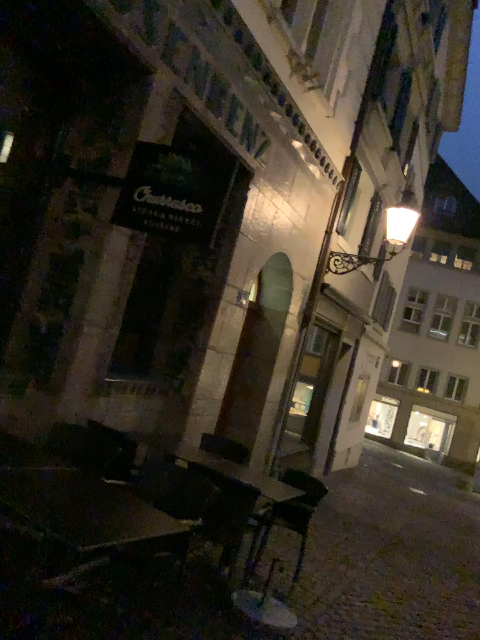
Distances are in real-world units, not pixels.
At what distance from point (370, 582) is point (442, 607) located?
2.05 ft

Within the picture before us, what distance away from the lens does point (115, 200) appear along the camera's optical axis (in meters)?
3.56

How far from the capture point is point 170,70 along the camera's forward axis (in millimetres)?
3955

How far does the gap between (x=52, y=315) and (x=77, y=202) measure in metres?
0.83

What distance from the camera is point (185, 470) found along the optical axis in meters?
3.15

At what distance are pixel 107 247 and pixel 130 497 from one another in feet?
6.33

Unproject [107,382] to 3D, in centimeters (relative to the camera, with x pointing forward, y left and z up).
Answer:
(447, 112, -59)

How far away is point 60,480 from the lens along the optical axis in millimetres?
2291

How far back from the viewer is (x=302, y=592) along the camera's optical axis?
3.99m

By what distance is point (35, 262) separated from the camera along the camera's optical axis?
3.79 meters

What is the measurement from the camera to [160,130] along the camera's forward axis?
3920 millimetres

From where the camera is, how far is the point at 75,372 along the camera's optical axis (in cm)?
376

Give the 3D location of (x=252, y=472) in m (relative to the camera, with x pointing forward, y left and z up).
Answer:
(4.23, -0.11, -1.28)

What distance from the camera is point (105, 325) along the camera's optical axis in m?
3.89

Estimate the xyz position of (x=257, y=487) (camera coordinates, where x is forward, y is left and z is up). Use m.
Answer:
(3.86, -0.13, -1.28)
